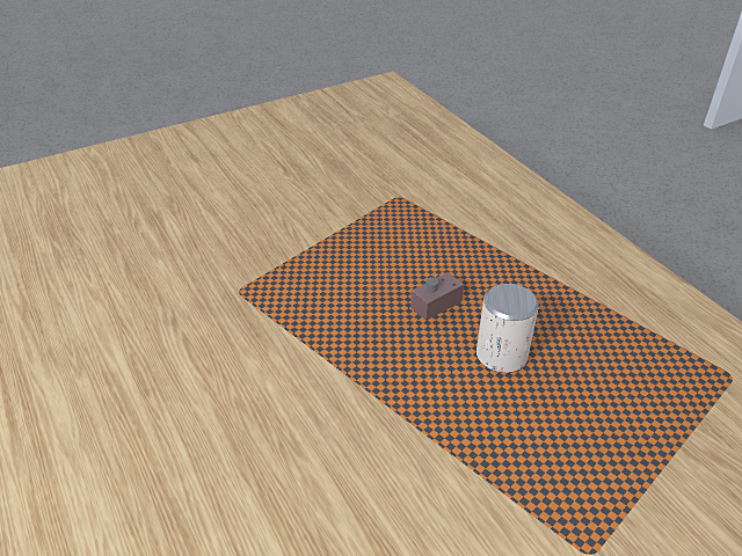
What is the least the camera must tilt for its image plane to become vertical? 40°
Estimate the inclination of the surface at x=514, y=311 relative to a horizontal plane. 2°
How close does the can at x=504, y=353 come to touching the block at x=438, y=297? 84 mm
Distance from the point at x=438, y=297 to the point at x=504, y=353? 148 mm
